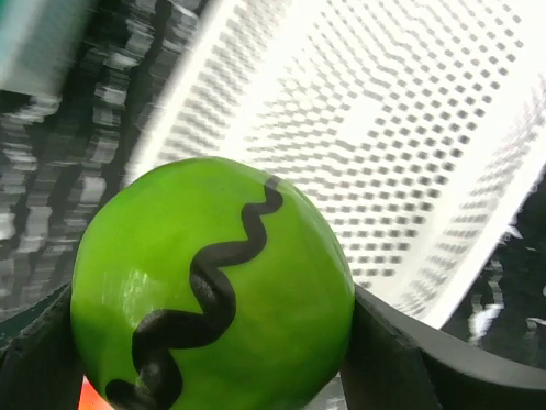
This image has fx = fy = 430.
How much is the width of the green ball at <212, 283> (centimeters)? about 7.4 centimeters
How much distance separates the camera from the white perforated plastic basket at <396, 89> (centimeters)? about 35.8 centimeters
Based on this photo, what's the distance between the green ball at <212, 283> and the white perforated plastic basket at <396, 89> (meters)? about 0.328 meters
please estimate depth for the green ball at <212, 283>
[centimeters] about 9.6 centimeters
